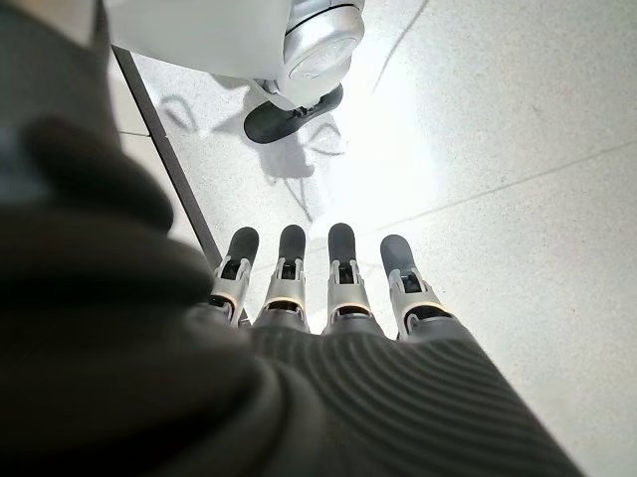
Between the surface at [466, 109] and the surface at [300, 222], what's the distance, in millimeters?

336 millimeters

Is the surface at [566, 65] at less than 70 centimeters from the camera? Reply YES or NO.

YES

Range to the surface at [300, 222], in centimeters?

57.1 centimeters

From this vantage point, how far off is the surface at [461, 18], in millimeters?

463 millimeters

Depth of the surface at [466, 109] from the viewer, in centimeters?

48.9 centimeters

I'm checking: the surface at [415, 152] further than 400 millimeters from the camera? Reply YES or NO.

YES

